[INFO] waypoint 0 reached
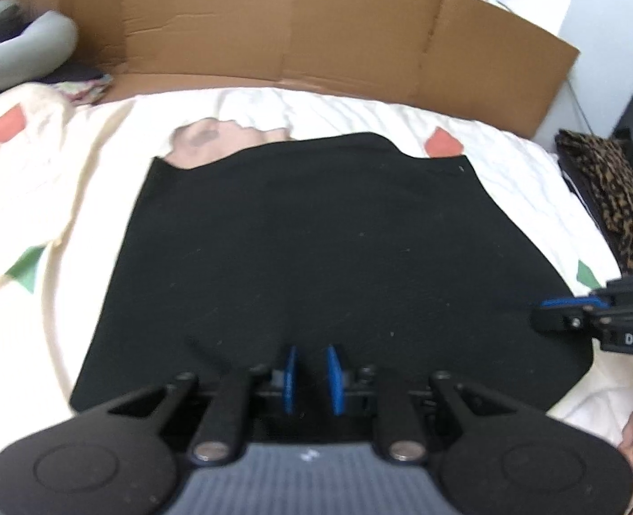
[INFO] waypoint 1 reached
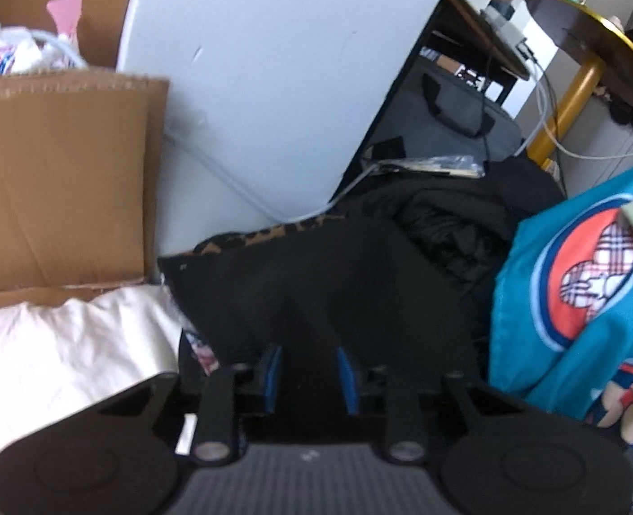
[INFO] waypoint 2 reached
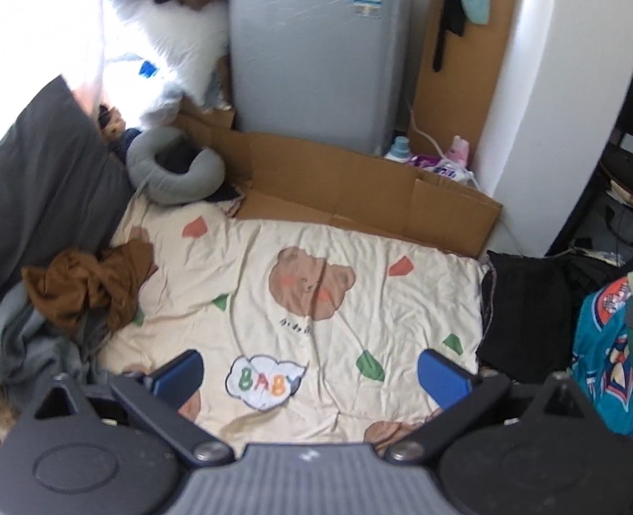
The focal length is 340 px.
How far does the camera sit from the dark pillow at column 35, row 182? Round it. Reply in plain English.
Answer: The camera sees the dark pillow at column 35, row 182 at a depth of 54 cm.
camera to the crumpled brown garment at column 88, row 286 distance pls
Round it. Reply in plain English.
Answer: The camera is separated from the crumpled brown garment at column 88, row 286 by 58 cm.
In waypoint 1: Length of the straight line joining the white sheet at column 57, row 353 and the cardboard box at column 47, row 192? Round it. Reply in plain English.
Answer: As the crow flies, the white sheet at column 57, row 353 to the cardboard box at column 47, row 192 is 13 cm.
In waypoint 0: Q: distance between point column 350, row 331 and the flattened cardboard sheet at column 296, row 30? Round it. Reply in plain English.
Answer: The real-world distance between point column 350, row 331 and the flattened cardboard sheet at column 296, row 30 is approximately 40 cm.
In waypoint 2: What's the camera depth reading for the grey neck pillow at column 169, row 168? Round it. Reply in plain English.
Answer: The grey neck pillow at column 169, row 168 is at a depth of 86 cm.
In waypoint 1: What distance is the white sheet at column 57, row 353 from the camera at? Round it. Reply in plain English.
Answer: The distance from the camera to the white sheet at column 57, row 353 is 19 cm.
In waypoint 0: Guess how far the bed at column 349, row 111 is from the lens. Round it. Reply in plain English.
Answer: Measured from the camera, the bed at column 349, row 111 is 37 cm away.
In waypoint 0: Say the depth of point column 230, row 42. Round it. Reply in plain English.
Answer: The camera's distance to point column 230, row 42 comes out to 37 cm.
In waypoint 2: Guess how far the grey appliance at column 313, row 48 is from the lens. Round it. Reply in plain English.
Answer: From the lens, the grey appliance at column 313, row 48 is about 72 cm away.
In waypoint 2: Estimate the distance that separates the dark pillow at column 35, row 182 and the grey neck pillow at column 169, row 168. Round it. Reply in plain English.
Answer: In the real scene, the dark pillow at column 35, row 182 and the grey neck pillow at column 169, row 168 are separated by 40 cm, point to point.
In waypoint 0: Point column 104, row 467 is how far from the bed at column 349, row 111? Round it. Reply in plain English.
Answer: The vector from the bed at column 349, row 111 to point column 104, row 467 has a length of 40 cm.
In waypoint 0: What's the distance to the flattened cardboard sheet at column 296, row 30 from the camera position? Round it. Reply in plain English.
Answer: The camera is separated from the flattened cardboard sheet at column 296, row 30 by 37 cm.
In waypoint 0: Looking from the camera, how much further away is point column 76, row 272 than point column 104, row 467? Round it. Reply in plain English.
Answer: Measured from the camera, point column 76, row 272 sits behind point column 104, row 467 by 15 cm.
